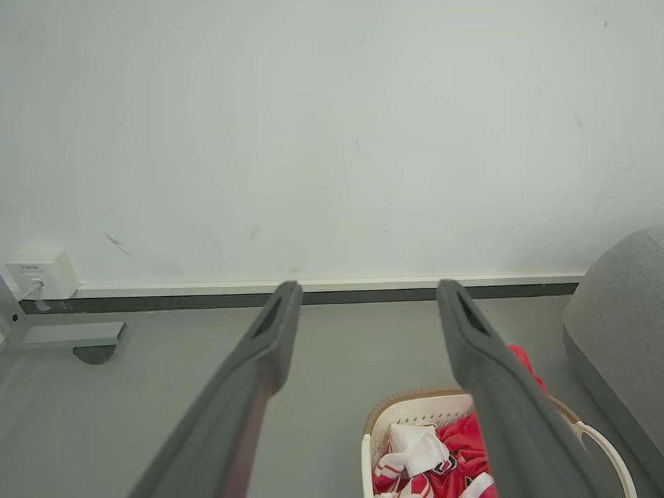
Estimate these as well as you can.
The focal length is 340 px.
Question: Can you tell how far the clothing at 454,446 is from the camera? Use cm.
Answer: Approximately 42.1 centimetres

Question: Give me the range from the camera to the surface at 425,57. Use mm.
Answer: Approximately 558 millimetres

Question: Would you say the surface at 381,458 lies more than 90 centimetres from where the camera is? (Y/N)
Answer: N

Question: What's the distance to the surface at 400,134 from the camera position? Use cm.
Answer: Approximately 62.4 centimetres

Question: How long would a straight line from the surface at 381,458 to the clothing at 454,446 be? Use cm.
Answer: Approximately 10.3 centimetres

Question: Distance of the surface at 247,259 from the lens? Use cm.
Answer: Approximately 75.1 centimetres

